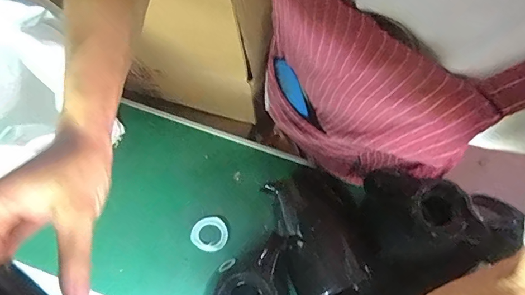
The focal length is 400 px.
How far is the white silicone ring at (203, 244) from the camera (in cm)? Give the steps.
Edge pixels: (190, 233), (229, 233)
True size ≈ 6.7 cm
Size in pixels = 229 - 190 = 39 px
Distance from the camera = focal length × true size / size in pixels = 400 × 6.7 / 39 = 68.7 cm
